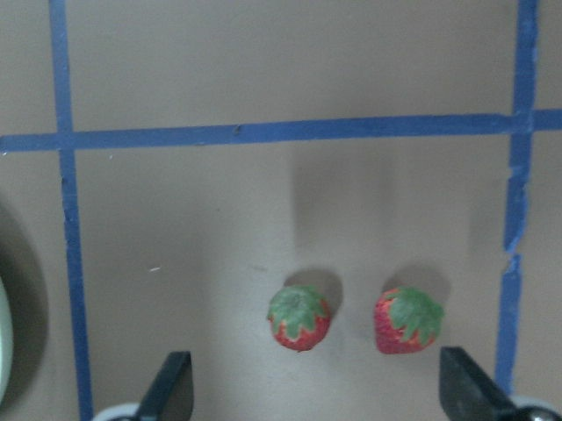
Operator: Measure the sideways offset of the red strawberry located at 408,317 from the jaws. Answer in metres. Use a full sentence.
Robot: The side-to-side move that centers the gripper on the red strawberry located at 408,317 is 0.045 metres right.
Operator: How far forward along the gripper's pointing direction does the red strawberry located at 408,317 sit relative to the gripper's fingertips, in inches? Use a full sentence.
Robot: To be level with the red strawberry located at 408,317, the gripper must still advance 1.0 inches.
